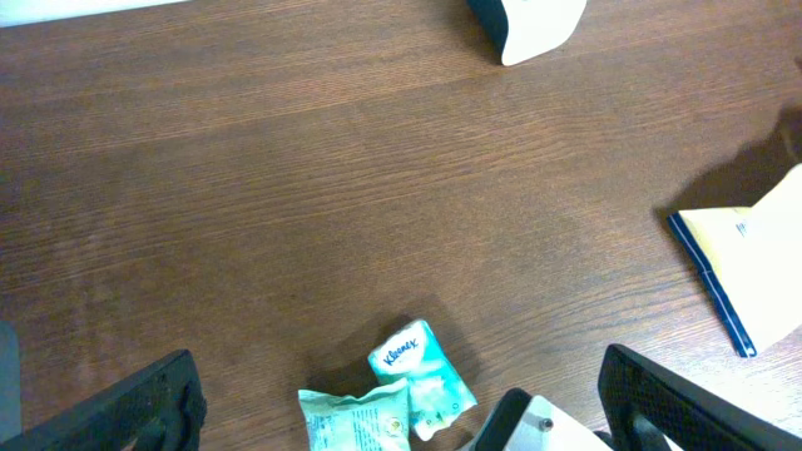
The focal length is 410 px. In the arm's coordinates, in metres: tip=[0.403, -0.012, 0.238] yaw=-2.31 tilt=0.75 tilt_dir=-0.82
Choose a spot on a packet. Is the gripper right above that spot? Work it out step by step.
Packet: at (410, 357)
Spot straight below the gripper: (378, 356)
Offset right in the picture ≈ 0.024 m
Offset up in the picture ≈ 0.000 m
Picture right, in the arm's axes = (cos(yaw), sin(yaw)) = (cos(-2.31), sin(-2.31)) = (-0.674, -0.739)
Picture up, in the arm's axes = (-sin(yaw), cos(yaw)) = (0.739, -0.674)
Move = offset right × picture right + offset up × picture up = 0.024 × (-0.674, -0.739) + 0.000 × (0.739, -0.674) = (-0.016, -0.018) m
New position = tip + move = (0.403, -0.012) + (-0.016, -0.018) = (0.387, -0.030) m
Distance to move = √((-0.016)² + (-0.018)²) = 0.024 m
Lined up (within 0.02 m)? 0.024 ≥ 0.02, so no
